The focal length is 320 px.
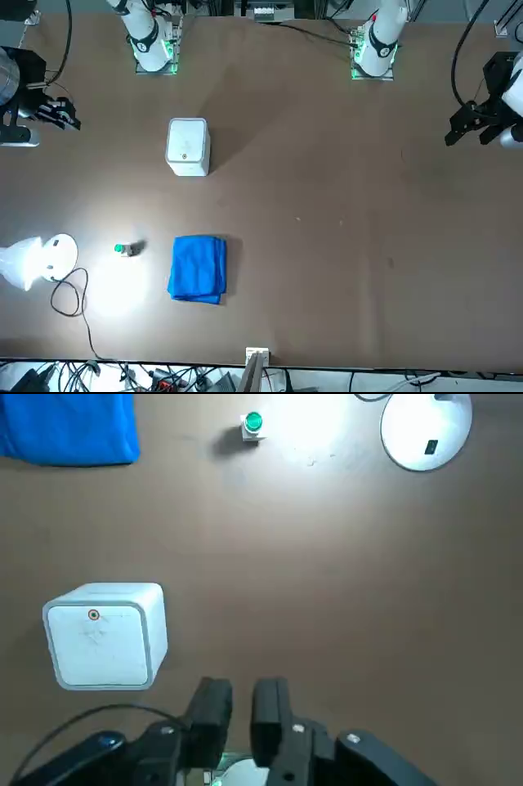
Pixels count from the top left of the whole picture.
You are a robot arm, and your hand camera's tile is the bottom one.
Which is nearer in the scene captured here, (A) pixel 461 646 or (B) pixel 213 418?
(B) pixel 213 418

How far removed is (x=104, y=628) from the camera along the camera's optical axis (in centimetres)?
45.9

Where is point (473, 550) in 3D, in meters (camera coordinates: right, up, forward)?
(0.375, 0.077, 0.563)

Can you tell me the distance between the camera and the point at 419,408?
0.480 meters

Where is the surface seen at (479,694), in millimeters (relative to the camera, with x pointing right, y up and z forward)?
(453, -212, 657)

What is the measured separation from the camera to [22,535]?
0.528m

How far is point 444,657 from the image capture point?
2.055 feet

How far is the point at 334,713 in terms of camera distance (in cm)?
65.7

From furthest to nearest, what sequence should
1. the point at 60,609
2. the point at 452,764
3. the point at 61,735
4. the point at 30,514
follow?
1. the point at 452,764
2. the point at 61,735
3. the point at 30,514
4. the point at 60,609

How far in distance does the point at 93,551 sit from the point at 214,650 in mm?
277

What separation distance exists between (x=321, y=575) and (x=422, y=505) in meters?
0.208

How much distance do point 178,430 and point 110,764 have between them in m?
0.511

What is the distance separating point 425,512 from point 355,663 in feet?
1.004

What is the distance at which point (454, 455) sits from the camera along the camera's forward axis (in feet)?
1.684

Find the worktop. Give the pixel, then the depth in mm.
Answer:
(327, 638), 605 mm

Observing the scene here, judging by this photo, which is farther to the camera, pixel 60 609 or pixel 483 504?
pixel 483 504

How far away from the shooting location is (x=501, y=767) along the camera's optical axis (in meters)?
0.721

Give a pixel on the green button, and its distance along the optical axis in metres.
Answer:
(254, 424), 0.420 metres

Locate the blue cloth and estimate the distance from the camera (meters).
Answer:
(68,427), 0.457 meters

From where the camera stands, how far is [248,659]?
0.612m
